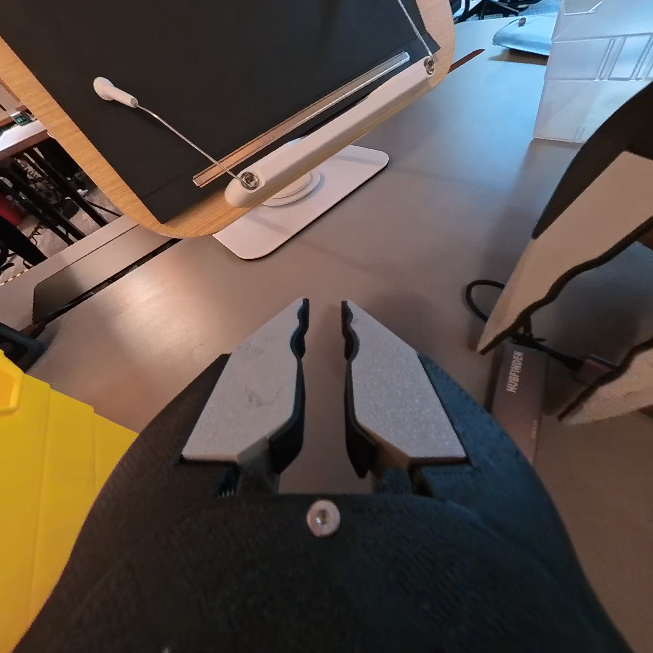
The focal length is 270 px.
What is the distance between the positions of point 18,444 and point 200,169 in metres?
0.18

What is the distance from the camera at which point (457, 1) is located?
1994mm

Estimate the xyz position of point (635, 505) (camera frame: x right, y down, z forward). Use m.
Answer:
(0.135, 0.079, 0.120)

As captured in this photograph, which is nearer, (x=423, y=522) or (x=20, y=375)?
(x=423, y=522)

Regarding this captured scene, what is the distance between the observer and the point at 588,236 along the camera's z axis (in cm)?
11.5

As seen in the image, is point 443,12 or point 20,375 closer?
point 20,375

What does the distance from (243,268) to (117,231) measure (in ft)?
0.90

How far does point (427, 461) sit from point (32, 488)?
0.14 metres

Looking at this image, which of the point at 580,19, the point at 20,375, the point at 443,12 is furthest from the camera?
the point at 443,12

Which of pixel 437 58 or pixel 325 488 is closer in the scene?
pixel 325 488

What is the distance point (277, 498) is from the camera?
5.3 centimetres

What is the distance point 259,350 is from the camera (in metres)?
0.10

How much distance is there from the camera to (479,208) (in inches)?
9.89

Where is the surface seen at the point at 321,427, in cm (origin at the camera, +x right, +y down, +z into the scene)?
(-0.3, 6.4, 17.3)

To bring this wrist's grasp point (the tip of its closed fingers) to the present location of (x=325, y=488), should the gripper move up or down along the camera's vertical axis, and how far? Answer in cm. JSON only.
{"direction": "down", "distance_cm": 10.6}

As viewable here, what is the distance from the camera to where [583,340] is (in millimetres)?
164

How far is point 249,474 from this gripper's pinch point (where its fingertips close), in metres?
0.10

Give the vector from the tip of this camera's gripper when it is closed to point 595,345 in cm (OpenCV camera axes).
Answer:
(15.9, 2.6, 0.9)

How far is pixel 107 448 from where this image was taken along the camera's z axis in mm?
150

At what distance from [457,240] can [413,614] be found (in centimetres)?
24.8

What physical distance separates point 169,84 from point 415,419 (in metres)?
0.24

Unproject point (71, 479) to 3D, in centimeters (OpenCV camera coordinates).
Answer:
(-11.1, 6.7, 11.9)

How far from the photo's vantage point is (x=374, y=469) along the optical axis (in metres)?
0.07

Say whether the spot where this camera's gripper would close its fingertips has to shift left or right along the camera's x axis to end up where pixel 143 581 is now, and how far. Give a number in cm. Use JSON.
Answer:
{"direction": "left", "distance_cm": 2.8}

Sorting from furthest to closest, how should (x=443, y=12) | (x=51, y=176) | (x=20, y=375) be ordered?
(x=51, y=176), (x=443, y=12), (x=20, y=375)

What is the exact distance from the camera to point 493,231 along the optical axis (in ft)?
0.76

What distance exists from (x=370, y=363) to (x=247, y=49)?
0.23 m
